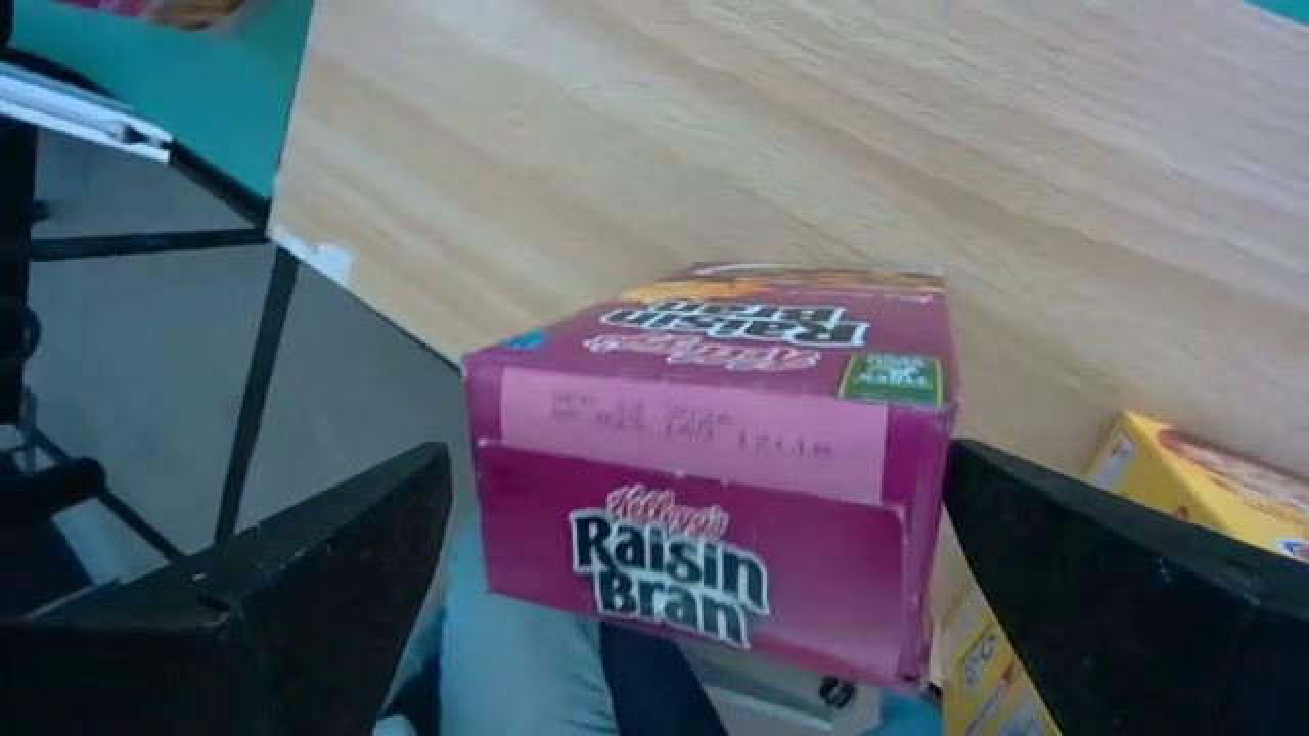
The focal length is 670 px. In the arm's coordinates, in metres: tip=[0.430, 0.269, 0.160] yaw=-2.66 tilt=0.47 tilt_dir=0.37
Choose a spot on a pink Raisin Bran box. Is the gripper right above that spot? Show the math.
Pink Raisin Bran box: pixel (714, 471)
Going straight down, the gripper lands at: (717, 483)
Gap right in the image ≈ 0.003 m
Gap up in the image ≈ 0.008 m
Image right, in the arm's axes = (cos(yaw), sin(yaw)) = (cos(-2.66), sin(-2.66)) = (-0.886, -0.463)
Image up, in the arm's axes = (-sin(yaw), cos(yaw)) = (0.463, -0.886)
Move = gap right * image right + gap up * image up = 0.003 * (-0.886, -0.463) + 0.008 * (0.463, -0.886) = (0.001, -0.008) m
Goal = tip + move = (0.430, 0.269) + (0.001, -0.008) = (0.431, 0.261) m
Distance to move = sqrt(0.001^2 + (-0.008)^2) = 0.008 m
Lined up (within 0.02 m)? 0.008 < 0.02, so yes
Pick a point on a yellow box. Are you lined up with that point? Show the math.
Yellow box: pixel (1207, 491)
Going straight down, the gripper lands at: (717, 483)
Gap right in the image ≈ 0.080 m
Gap up in the image ≈ -0.013 m
Image right, in the arm's axes = (cos(yaw), sin(yaw)) = (cos(-2.66), sin(-2.66)) = (-0.886, -0.463)
Image up, in the arm's axes = (-sin(yaw), cos(yaw)) = (0.463, -0.886)
Move = gap right * image right + gap up * image up = 0.080 * (-0.886, -0.463) + (-0.013) * (0.463, -0.886) = (-0.077, -0.026) m
Goal = tip + move = (0.430, 0.269) + (-0.077, -0.026) = (0.353, 0.243) m
Distance to move = sqrt((-0.077)^2 + (-0.026)^2) = 0.081 m
Lined up (within 0.02 m)? 0.081 >= 0.02, so no
